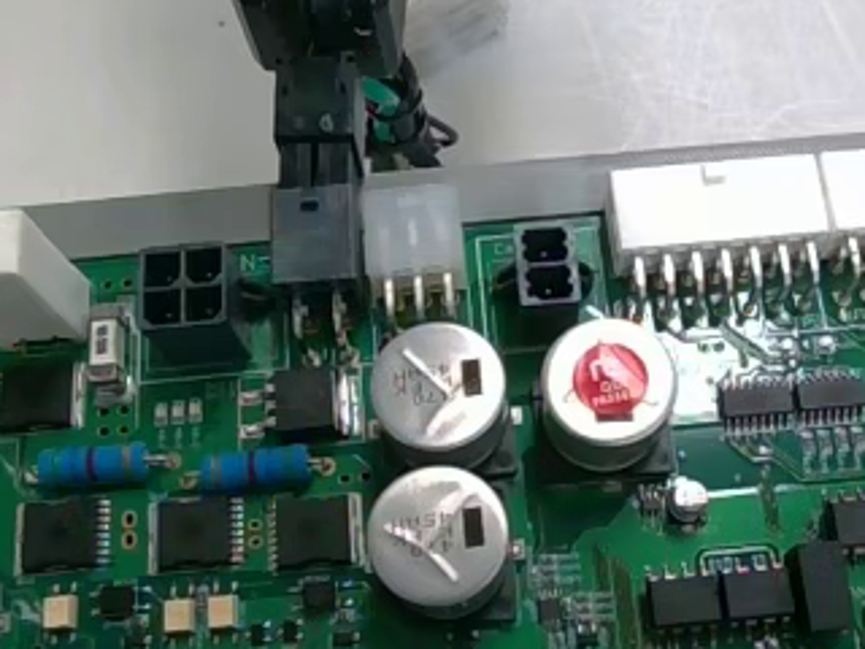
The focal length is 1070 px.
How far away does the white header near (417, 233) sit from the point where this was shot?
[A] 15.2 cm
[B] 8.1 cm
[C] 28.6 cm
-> [A] 15.2 cm
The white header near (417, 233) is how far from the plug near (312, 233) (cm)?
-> 1.5 cm
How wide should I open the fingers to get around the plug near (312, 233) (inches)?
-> 0.5 in
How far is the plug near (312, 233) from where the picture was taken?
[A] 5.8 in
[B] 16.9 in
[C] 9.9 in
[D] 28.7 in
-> [A] 5.8 in
